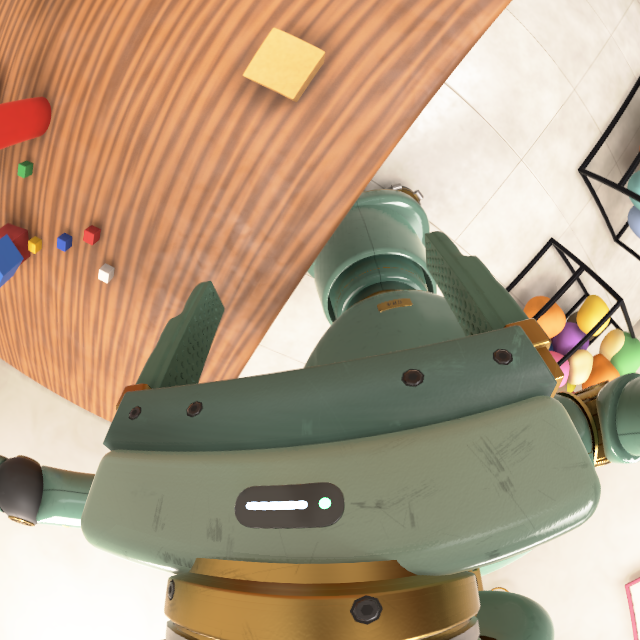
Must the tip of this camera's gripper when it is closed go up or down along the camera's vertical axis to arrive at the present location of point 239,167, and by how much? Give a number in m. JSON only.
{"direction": "up", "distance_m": 0.170}

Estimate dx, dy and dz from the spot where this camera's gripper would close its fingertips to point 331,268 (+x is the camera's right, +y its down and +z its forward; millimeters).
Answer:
(30, -104, 595)

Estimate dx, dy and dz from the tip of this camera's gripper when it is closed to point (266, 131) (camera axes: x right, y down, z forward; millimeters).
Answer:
(-64, -206, 165)

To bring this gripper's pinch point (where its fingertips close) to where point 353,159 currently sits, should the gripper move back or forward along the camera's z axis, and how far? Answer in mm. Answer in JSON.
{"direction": "forward", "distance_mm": 190}

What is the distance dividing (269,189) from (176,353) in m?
0.313

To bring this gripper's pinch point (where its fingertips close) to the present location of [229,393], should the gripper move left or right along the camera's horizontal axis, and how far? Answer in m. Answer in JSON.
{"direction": "left", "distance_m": 0.020}

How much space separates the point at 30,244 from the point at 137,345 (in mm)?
302

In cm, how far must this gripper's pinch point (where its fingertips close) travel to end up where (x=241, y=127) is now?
28.2

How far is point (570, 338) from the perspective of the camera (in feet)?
3.836

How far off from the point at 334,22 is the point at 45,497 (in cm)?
65.2

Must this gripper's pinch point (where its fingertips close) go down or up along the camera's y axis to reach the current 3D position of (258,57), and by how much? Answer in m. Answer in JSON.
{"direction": "up", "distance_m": 0.232}

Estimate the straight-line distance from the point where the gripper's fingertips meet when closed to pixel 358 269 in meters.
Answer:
0.572

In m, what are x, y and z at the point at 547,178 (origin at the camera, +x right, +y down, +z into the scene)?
(1.039, -0.646, 0.999)

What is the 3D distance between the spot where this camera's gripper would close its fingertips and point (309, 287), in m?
1.233

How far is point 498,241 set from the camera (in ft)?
3.989

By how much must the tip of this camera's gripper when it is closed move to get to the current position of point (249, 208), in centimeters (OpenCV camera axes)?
(-9.3, -12.5, 22.8)

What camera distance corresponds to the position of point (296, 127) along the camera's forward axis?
0.314m

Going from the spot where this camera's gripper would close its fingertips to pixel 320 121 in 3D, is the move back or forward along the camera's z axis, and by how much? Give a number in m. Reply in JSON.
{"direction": "forward", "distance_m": 0.159}

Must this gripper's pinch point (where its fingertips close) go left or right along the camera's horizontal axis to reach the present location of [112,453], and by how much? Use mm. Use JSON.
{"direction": "left", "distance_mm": 51}

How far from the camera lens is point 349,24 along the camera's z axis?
229 millimetres
